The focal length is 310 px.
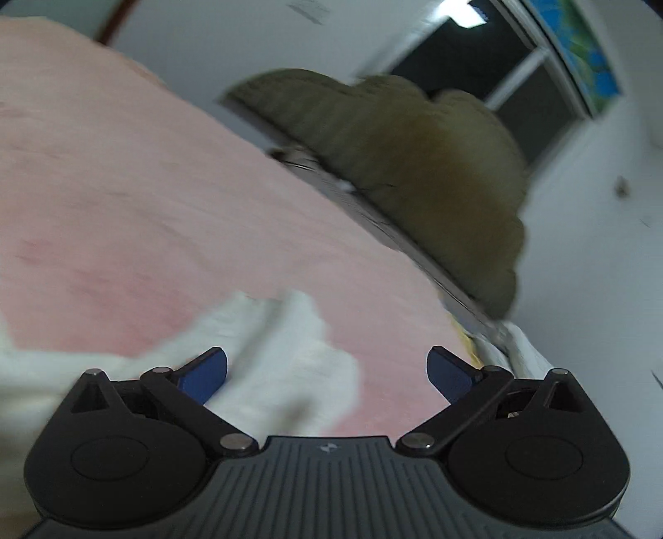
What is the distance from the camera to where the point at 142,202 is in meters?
0.229

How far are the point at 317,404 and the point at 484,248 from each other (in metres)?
1.702

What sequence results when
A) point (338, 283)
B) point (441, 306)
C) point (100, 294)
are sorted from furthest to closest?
point (441, 306)
point (338, 283)
point (100, 294)

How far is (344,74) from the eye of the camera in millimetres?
1170

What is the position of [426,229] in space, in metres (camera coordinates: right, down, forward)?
(0.486, -0.278, 1.550)

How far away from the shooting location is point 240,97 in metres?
1.128

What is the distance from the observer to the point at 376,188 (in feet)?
4.644

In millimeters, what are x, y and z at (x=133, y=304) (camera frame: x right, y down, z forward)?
(-126, 14, 163)

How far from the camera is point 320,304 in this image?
32.4 centimetres

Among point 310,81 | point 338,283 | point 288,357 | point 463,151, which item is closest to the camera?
point 288,357

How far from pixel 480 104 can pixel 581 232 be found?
124.6cm

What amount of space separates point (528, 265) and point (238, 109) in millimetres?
1956

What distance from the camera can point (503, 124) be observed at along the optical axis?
1348 millimetres

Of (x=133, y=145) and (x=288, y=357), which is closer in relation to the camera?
(x=288, y=357)

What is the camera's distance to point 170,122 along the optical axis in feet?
1.232

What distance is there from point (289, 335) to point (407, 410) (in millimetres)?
148

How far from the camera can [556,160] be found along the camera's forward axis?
1433mm

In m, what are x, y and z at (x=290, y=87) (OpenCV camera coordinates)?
(-0.187, -0.852, 1.137)

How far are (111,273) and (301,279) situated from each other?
0.203m

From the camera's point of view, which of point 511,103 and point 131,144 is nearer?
point 131,144

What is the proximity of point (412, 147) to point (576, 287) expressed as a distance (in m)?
1.484

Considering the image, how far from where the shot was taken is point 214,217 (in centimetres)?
29.8

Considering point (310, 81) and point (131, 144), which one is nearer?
point (131, 144)
